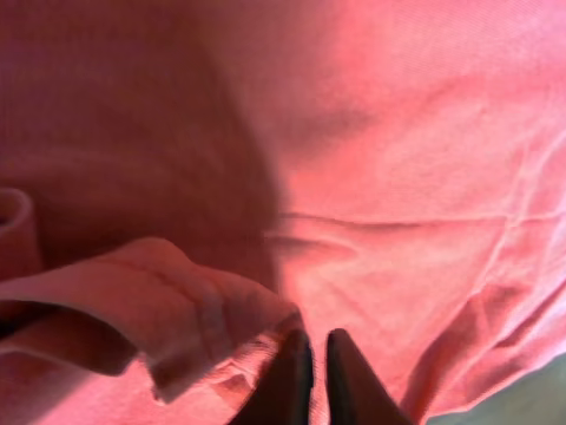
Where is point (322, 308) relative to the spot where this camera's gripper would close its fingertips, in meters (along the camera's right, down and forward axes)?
(0.006, 0.000, 0.038)

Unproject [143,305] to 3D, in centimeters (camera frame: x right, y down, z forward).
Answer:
(-2.9, 1.9, 8.2)

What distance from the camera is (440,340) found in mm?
165

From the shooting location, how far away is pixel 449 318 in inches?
6.52

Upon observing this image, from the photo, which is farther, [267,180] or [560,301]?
[560,301]

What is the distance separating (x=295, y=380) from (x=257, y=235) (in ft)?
0.173

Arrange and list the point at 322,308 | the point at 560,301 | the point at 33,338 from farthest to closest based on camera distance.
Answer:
the point at 560,301 > the point at 322,308 > the point at 33,338

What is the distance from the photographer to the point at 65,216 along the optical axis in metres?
0.092

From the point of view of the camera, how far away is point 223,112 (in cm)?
9.9

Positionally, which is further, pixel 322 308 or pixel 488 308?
pixel 488 308

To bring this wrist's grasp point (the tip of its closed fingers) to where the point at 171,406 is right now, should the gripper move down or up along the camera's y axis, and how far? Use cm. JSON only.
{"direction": "down", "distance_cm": 2.4}

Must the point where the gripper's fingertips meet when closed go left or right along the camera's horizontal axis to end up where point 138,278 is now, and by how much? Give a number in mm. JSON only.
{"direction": "left", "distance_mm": 39}

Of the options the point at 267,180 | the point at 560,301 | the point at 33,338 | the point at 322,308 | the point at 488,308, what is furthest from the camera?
the point at 560,301

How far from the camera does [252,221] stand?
0.366 ft

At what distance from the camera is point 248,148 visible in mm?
104

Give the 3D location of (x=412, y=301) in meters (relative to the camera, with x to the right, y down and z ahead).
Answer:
(0.053, 0.036, 0.152)

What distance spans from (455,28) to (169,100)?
0.303 feet

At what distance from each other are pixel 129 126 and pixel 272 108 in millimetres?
36

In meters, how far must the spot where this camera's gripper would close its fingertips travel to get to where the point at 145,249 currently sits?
0.048

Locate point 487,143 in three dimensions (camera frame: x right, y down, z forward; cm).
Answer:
(7.9, -2.7, 14.1)

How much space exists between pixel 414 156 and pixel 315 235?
0.044m

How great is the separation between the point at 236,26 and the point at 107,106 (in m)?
0.035

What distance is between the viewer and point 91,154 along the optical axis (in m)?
0.090

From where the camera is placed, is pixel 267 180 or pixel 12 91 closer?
pixel 12 91

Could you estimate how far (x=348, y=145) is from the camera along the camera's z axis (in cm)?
11.7

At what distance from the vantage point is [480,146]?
0.140 m

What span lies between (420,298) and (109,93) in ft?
0.429
